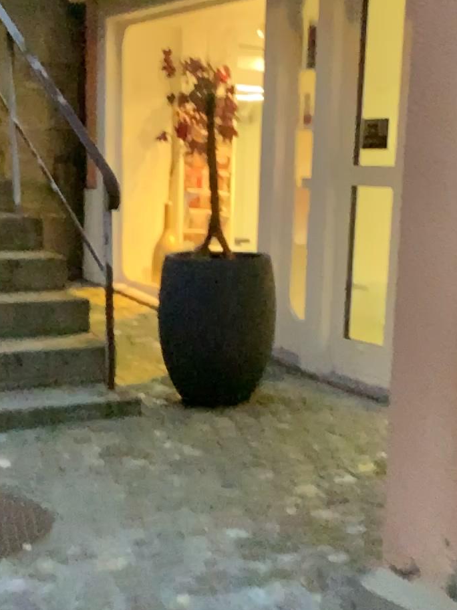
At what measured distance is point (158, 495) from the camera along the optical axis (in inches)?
144

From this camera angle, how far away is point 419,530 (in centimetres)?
222

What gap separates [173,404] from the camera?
15.6 ft

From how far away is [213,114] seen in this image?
478cm

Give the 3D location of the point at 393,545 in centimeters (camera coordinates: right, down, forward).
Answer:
(36, 52, 227)

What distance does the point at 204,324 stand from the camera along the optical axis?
4625mm

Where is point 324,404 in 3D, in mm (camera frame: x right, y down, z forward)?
(441, 462, 4903)

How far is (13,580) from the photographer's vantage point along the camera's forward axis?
2.96 m

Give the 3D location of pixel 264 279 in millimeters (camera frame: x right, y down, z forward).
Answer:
(160, -112, 4815)

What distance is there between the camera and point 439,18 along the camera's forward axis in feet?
7.01

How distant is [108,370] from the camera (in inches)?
193

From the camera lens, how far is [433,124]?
7.09ft
